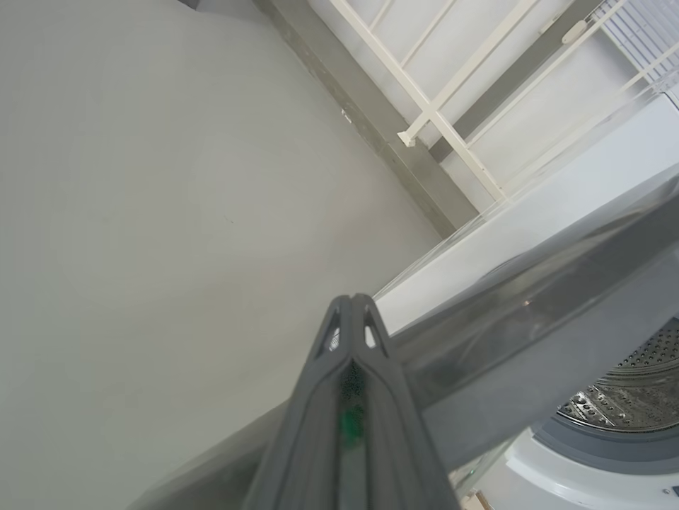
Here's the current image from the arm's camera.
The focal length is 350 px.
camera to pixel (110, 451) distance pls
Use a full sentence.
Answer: Looking through the camera, pixel (110, 451) is about 0.519 m away.
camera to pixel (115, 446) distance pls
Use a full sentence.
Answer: Looking through the camera, pixel (115, 446) is about 0.526 m away.
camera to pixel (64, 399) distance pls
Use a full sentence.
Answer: Looking through the camera, pixel (64, 399) is about 0.521 m away.
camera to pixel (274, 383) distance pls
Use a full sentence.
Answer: Looking through the camera, pixel (274, 383) is about 0.710 m away.
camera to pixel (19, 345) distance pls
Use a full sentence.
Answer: Looking through the camera, pixel (19, 345) is about 0.522 m away.
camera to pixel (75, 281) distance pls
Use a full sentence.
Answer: Looking through the camera, pixel (75, 281) is about 0.625 m away.
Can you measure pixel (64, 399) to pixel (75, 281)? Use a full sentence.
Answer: The straight-line distance between pixel (64, 399) and pixel (75, 281) is 0.208 m.
